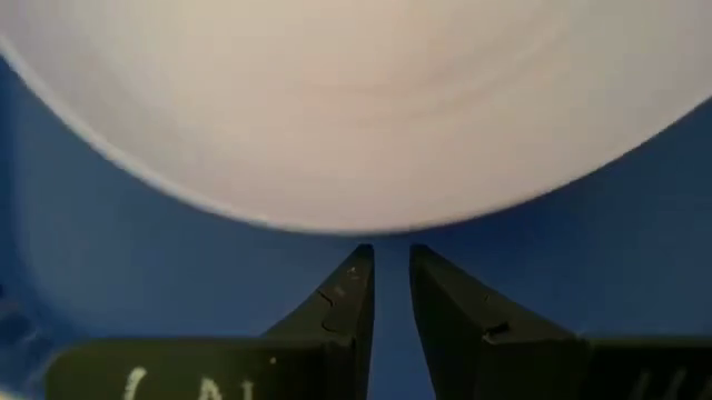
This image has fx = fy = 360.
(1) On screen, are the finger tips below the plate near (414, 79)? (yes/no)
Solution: yes
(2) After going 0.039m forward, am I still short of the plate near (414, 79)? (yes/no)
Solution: no
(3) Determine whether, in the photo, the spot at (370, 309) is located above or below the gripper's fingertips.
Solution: below
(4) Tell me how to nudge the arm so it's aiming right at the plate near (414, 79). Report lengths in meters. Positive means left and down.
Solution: (-0.008, -0.053)
